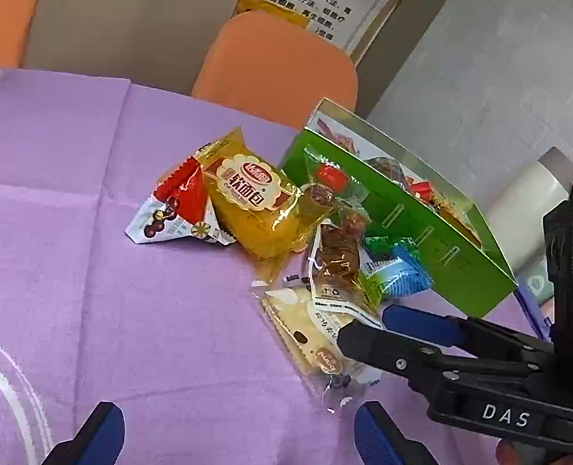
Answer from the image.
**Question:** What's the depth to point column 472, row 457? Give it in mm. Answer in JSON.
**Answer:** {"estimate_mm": 205}

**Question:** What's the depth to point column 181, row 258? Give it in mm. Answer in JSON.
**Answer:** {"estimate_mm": 210}

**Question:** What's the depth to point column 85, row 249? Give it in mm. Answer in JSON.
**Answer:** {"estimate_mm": 178}

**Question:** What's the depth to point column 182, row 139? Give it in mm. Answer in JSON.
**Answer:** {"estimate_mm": 332}

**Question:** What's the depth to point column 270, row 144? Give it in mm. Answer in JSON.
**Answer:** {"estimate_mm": 424}

